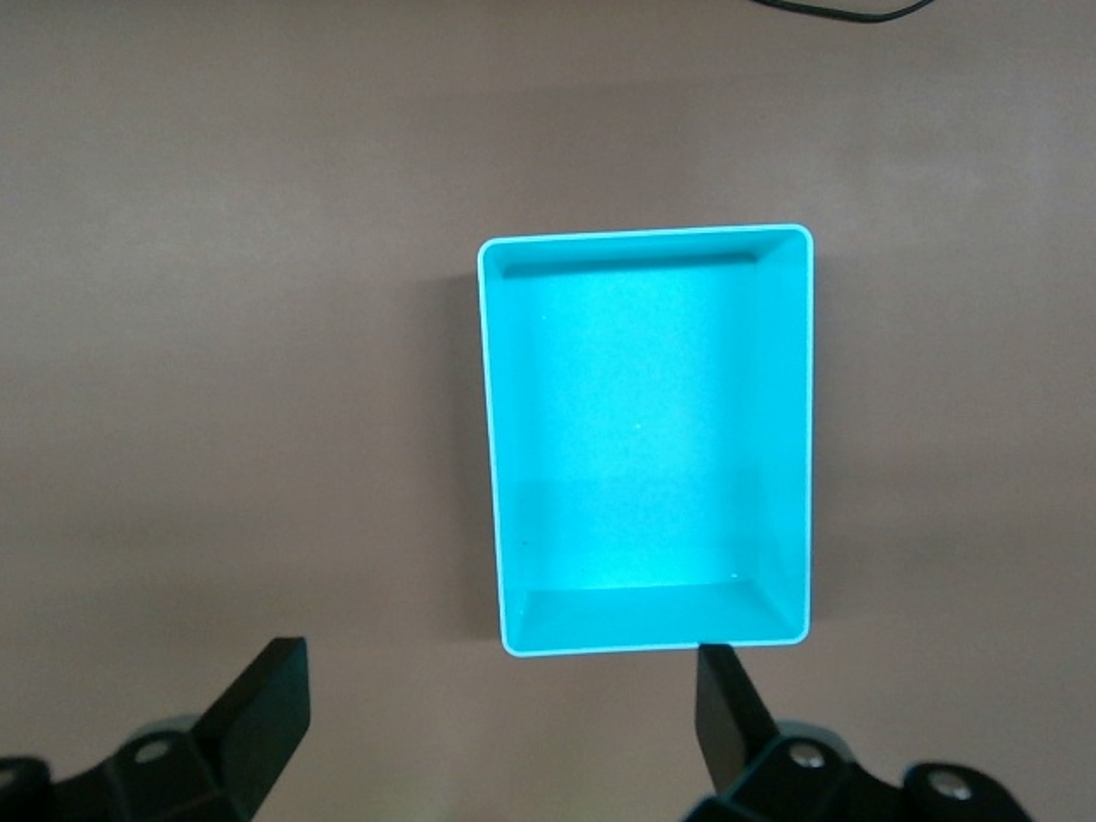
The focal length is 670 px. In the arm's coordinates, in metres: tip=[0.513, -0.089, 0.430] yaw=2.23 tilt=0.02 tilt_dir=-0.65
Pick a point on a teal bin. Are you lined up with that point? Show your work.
Teal bin: at (648, 351)
Going straight down, the gripper lands at: (545, 423)
Error right in the image ≈ 0.090 m
Error up in the image ≈ 0.062 m
Image right, in the arm's axes = (cos(yaw), sin(yaw)) = (cos(2.23), sin(2.23)) = (-0.612, 0.790)
Image up, in the arm's axes = (-sin(yaw), cos(yaw)) = (-0.790, -0.612)
Move = error right × image right + error up × image up = 0.090 × (-0.612, 0.790) + 0.062 × (-0.790, -0.612) = (-0.104, 0.033) m
Target = tip + move = (0.513, -0.089) + (-0.104, 0.033) = (0.409, -0.056) m
Distance to move = √((-0.104)² + 0.033²) = 0.109 m
Lined up (within 0.02 m)? 0.109 ≥ 0.02, so no
